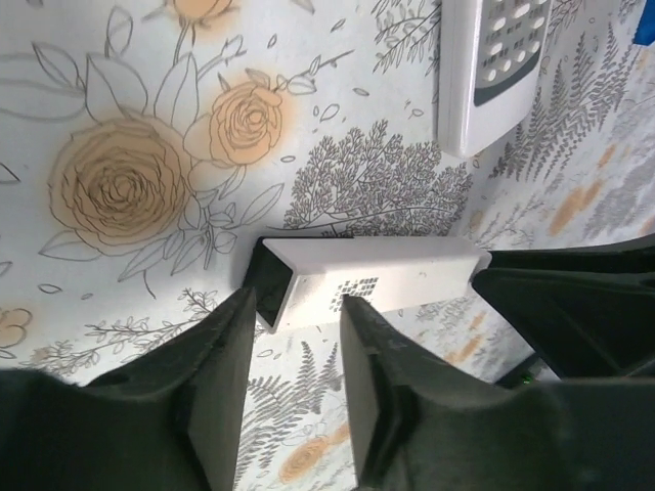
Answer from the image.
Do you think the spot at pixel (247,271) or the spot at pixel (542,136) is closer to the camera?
The spot at pixel (247,271).
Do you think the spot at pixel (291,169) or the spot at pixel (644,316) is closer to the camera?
The spot at pixel (291,169).
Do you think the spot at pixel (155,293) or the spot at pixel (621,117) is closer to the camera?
The spot at pixel (155,293).
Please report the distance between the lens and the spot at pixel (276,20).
4.9 inches.
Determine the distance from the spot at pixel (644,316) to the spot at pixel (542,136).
4.8 inches.
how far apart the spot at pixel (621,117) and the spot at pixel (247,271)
13.3 inches.
